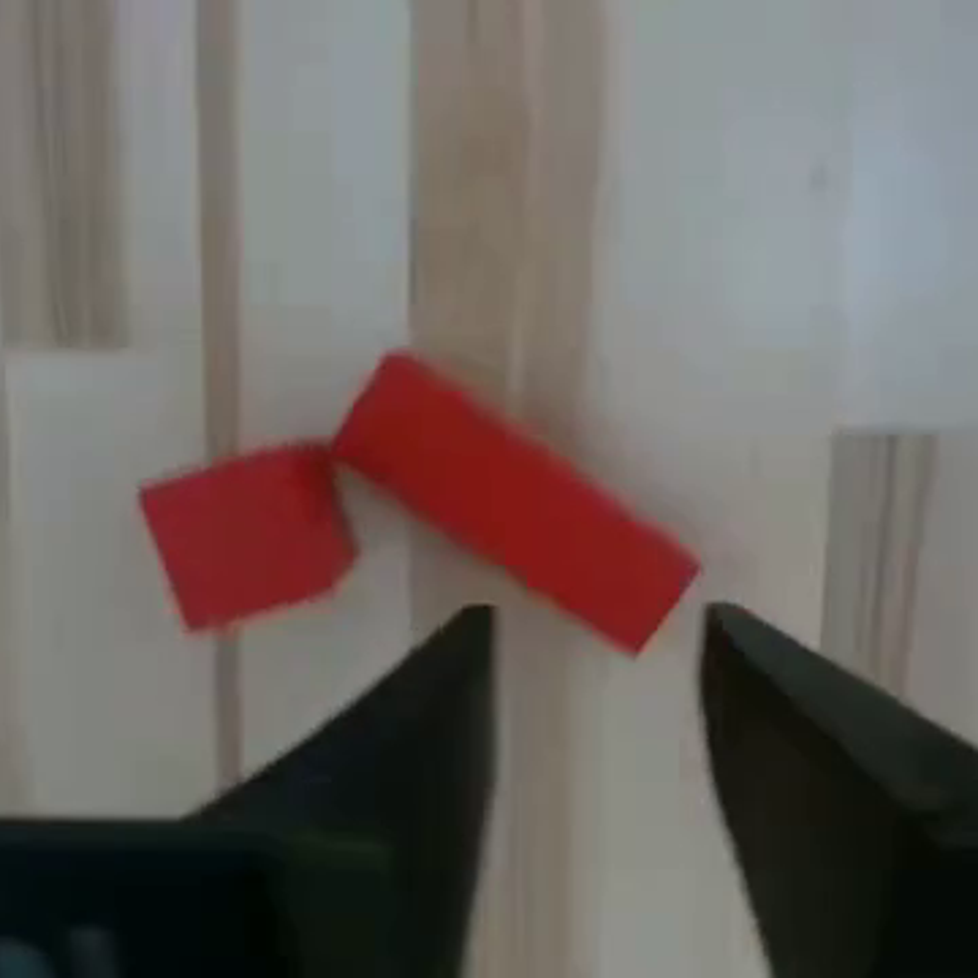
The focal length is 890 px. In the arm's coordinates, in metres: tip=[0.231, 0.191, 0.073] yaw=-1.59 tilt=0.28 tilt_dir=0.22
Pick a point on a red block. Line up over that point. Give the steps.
Red block: pixel (484, 484)
Where the gripper would land: (592, 560)
Gap right in the image ~ -0.021 m
Gap up in the image ~ 0.015 m
Image right, in the arm's axes = (cos(yaw), sin(yaw)) = (cos(-1.59), sin(-1.59)) = (-0.019, -1.000)
Image up, in the arm's axes = (-sin(yaw), cos(yaw)) = (1.000, -0.019)
Move = gap right * image right + gap up * image up = -0.021 * (-0.019, -1.000) + 0.015 * (1.000, -0.019) = (0.015, 0.021) m
Target = tip + move = (0.231, 0.191) + (0.015, 0.021) = (0.246, 0.212) m
Length of the move = sqrt(0.015**2 + 0.021**2) = 0.026 m
Lined up before the move (within 0.02 m)? 0.026 >= 0.02, so no
